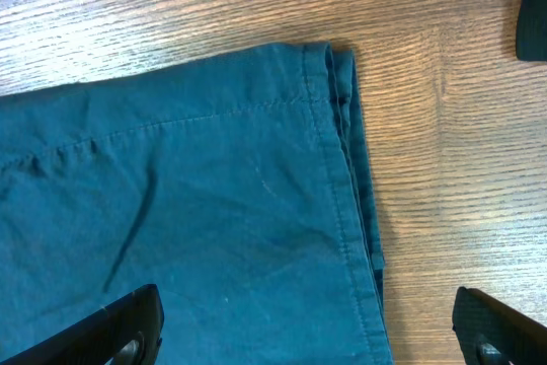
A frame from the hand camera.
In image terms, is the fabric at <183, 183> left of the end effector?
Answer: yes
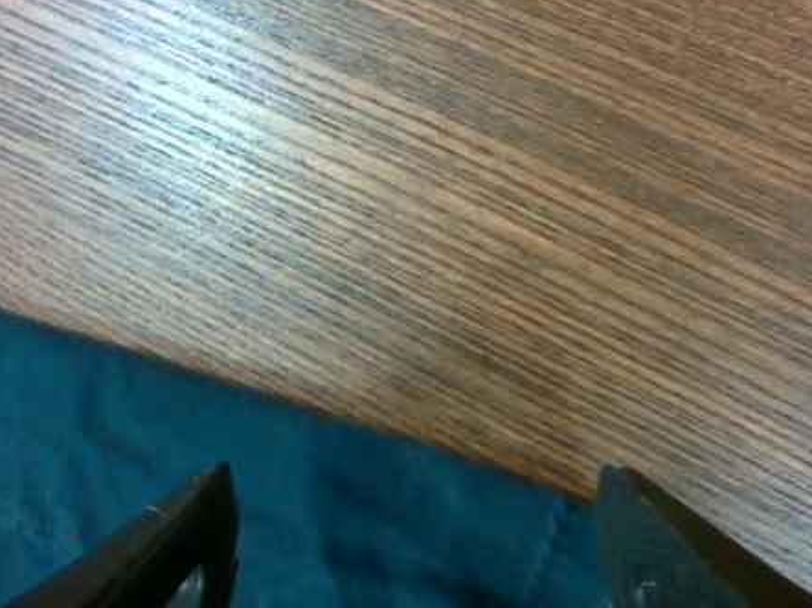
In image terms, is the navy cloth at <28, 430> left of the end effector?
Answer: yes
